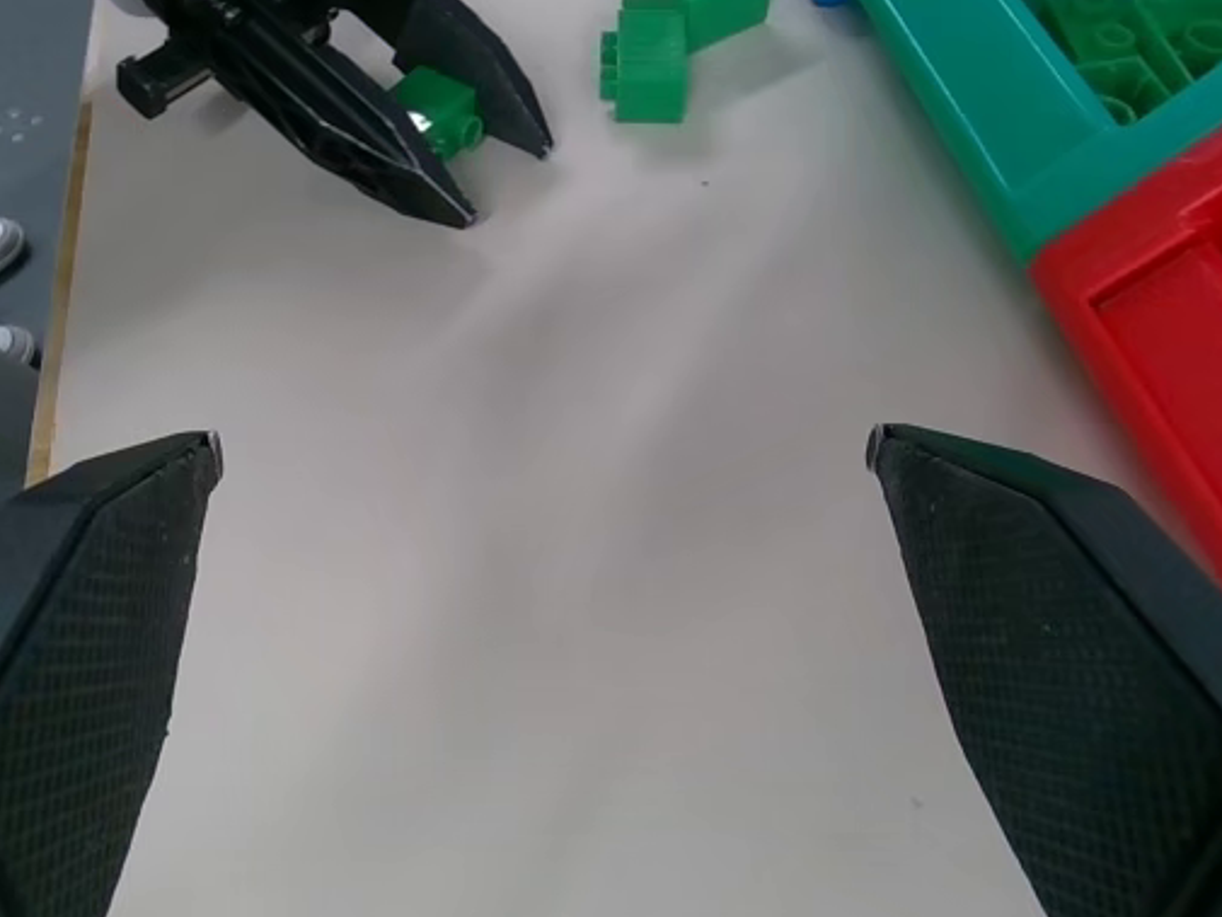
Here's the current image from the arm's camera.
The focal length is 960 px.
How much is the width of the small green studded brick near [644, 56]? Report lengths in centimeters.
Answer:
Around 2.4 cm across.
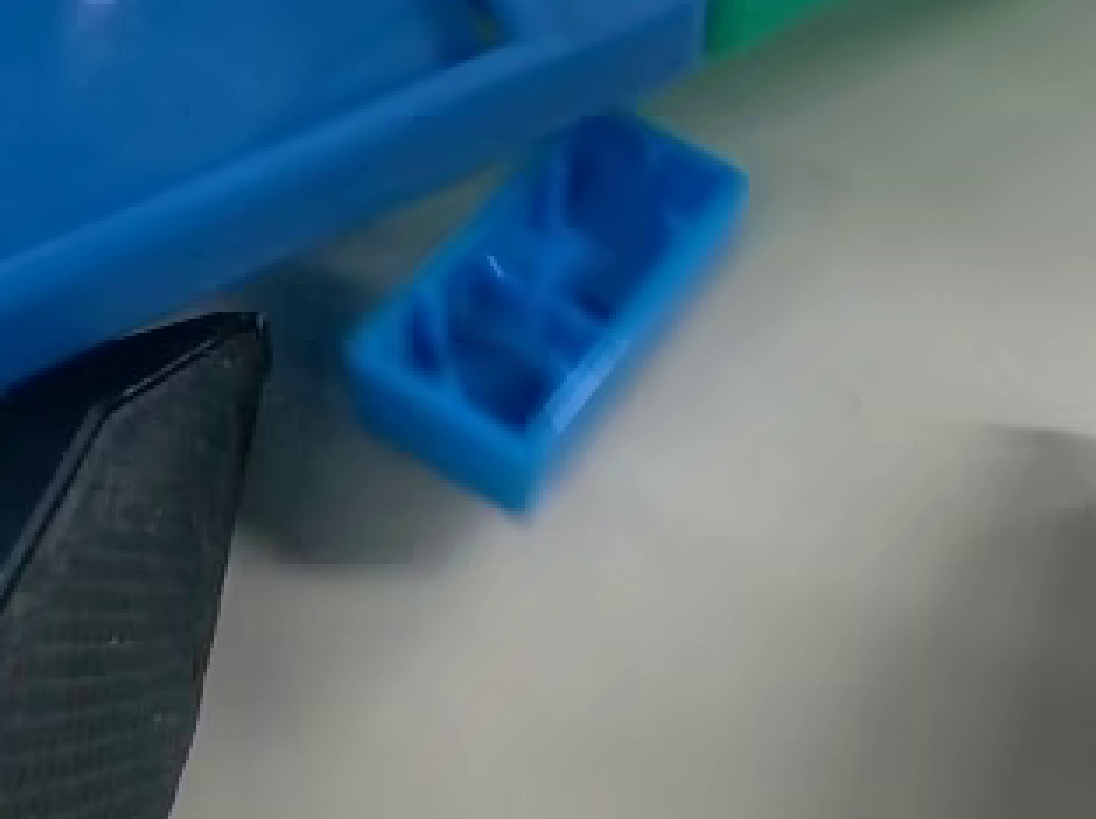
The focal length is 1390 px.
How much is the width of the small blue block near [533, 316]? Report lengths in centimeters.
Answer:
Around 1.6 cm across.
